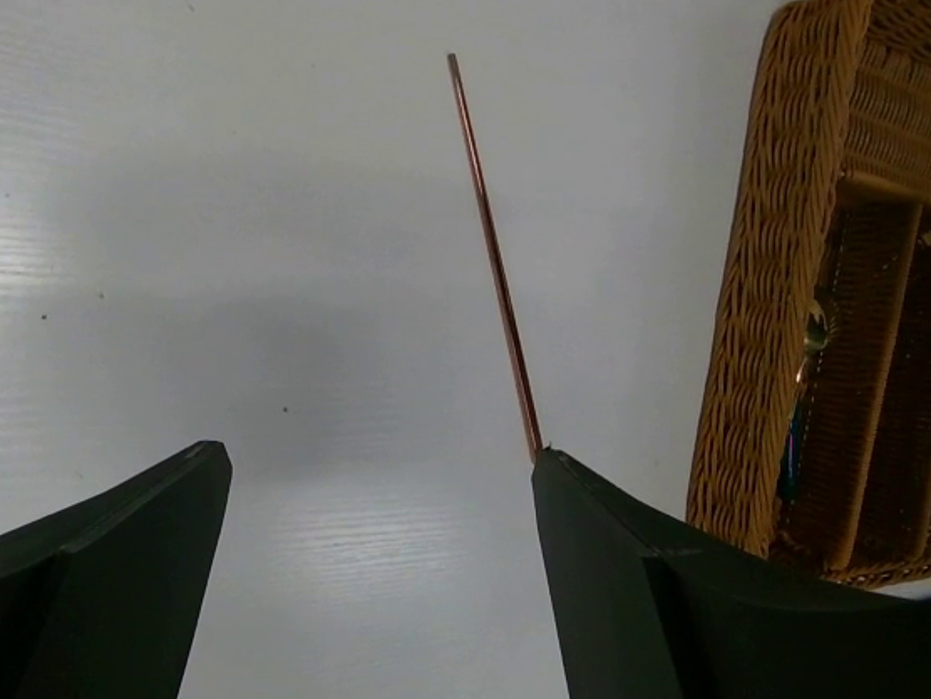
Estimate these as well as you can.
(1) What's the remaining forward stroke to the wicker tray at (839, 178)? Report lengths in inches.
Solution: The remaining forward travel before the fingers are even with the wicker tray at (839, 178) is 10.2 in.
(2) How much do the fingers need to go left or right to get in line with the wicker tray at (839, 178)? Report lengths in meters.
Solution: To line the gripper up with the wicker tray at (839, 178), it needs to move 0.263 m to the right.
